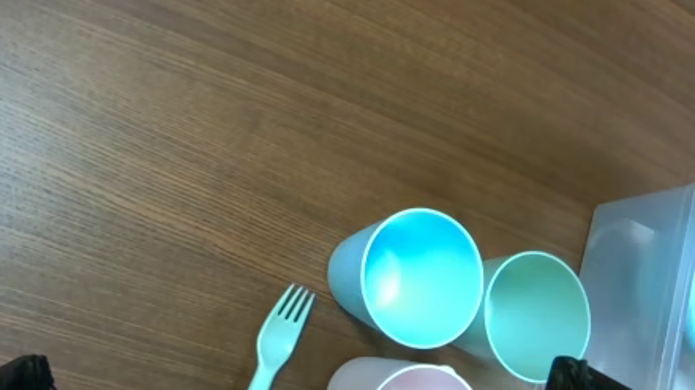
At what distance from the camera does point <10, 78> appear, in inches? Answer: 11.6 inches.
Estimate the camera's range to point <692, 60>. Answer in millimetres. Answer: 515 millimetres.
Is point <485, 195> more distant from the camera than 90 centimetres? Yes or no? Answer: No.
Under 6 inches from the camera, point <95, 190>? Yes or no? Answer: No.
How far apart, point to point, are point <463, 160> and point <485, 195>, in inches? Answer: 1.3 inches.
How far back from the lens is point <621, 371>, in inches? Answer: 14.1 inches.
